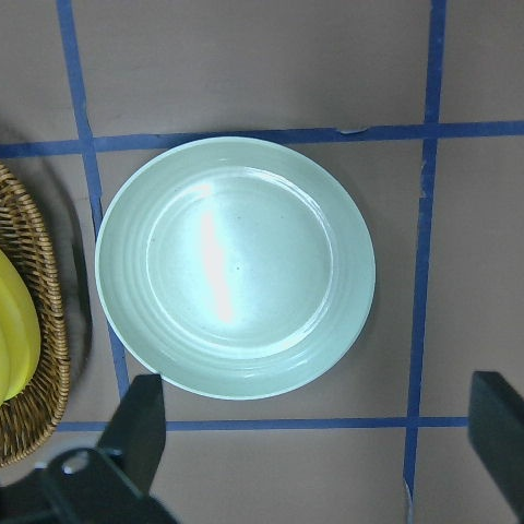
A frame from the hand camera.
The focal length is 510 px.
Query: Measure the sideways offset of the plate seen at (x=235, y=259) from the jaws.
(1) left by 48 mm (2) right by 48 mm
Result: (1) left by 48 mm
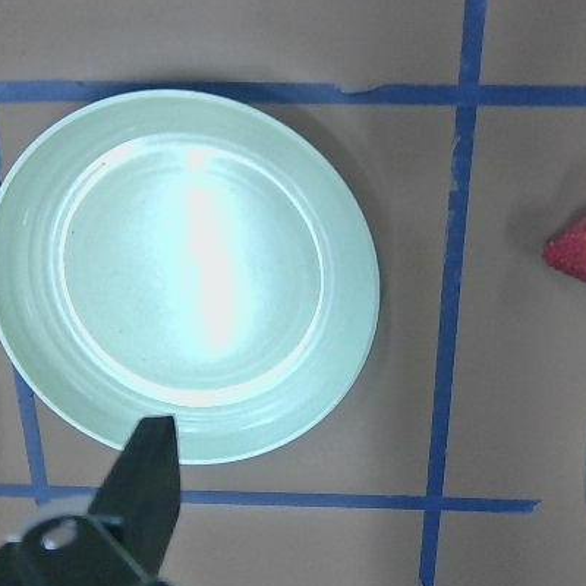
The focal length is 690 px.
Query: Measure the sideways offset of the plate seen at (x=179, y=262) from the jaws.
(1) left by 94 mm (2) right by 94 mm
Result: (1) left by 94 mm
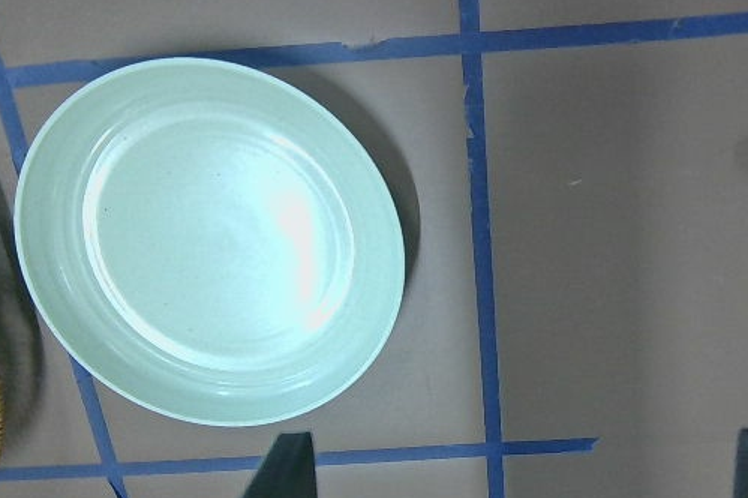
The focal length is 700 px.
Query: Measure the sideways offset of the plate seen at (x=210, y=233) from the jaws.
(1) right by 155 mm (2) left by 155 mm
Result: (2) left by 155 mm
